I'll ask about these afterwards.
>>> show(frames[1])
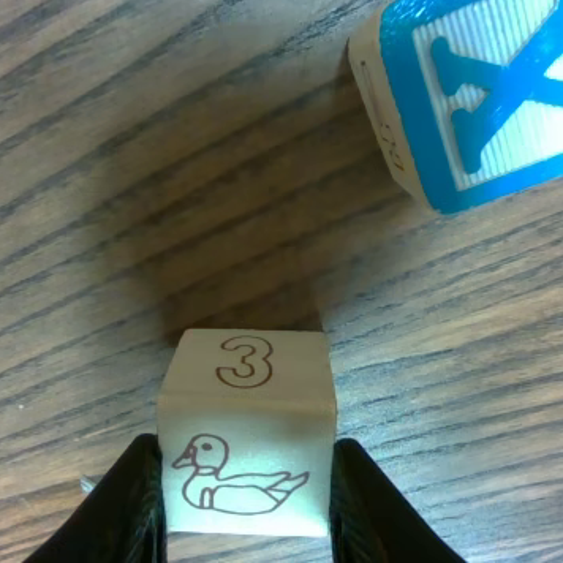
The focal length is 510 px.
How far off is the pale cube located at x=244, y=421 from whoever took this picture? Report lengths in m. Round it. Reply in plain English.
0.09m, roughly.

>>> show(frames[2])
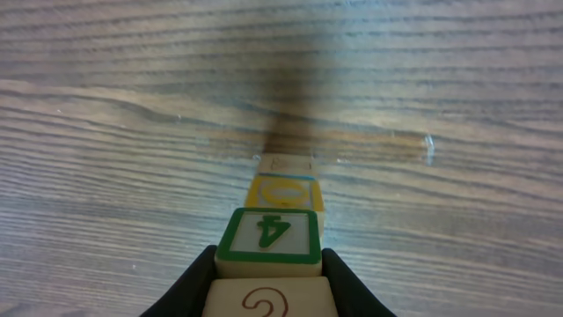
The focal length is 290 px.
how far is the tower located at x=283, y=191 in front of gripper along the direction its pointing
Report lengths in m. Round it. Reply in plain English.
Approximately 0.04m.

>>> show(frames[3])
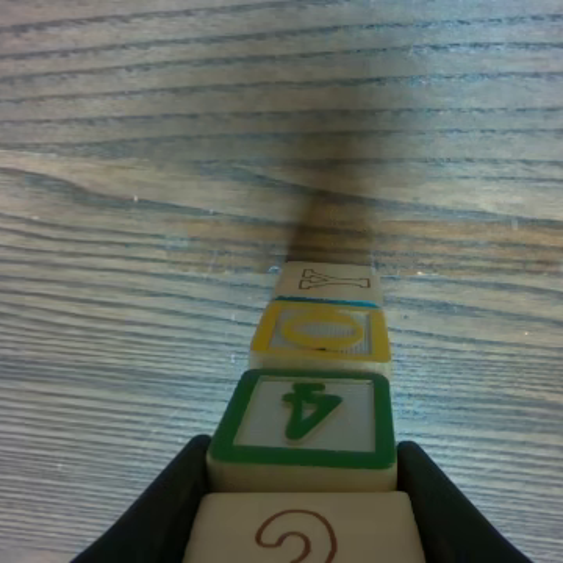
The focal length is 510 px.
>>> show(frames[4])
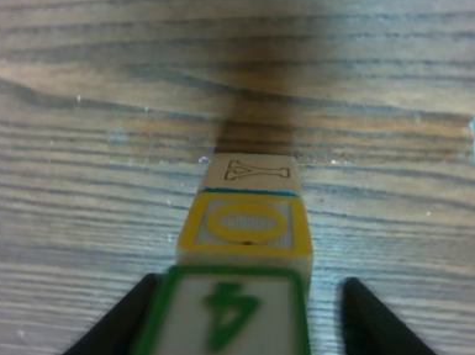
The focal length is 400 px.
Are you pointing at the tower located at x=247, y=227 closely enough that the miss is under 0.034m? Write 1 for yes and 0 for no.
1

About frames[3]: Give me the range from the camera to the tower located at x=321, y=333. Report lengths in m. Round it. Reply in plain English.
Around 0.12m.

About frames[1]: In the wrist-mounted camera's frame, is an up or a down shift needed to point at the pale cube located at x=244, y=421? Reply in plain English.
Up in the wrist-cam view.

